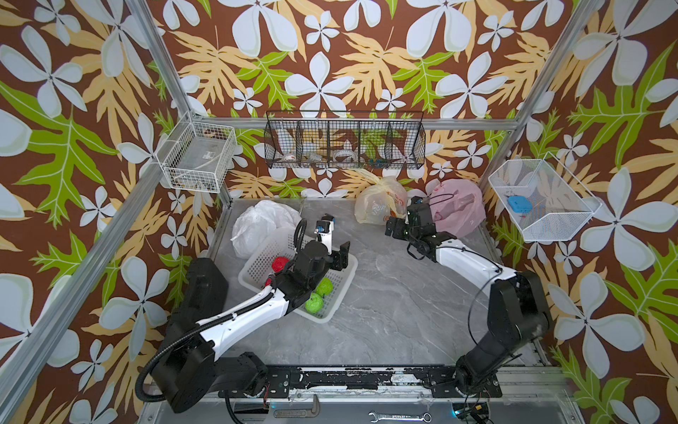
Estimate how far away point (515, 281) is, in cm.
50.5
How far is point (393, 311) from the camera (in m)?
0.897
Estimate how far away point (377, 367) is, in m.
0.787
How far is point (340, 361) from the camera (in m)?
0.801
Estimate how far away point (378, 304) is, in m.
0.903
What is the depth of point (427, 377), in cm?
76.9
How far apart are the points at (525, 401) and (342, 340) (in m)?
0.541
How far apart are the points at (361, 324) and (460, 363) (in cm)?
30.9
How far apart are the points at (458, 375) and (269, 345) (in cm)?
55.6
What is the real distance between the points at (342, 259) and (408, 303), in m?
0.352
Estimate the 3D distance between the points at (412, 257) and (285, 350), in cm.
49.0
